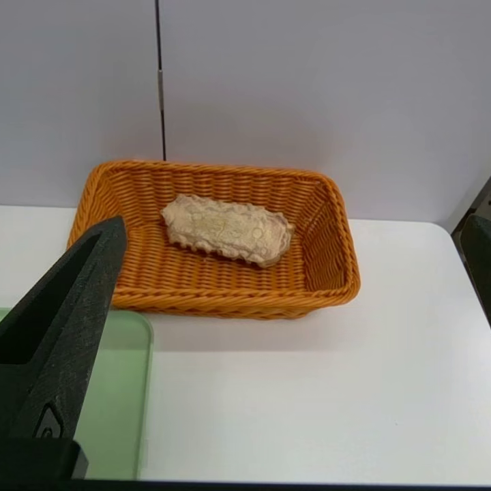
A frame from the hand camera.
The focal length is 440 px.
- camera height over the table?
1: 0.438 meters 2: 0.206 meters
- 1
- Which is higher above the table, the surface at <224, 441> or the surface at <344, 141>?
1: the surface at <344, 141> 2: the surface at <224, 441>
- 1
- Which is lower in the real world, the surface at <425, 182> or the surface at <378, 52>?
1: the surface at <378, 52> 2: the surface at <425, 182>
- 2
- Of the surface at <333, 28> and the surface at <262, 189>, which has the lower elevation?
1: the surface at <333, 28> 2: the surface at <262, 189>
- 2
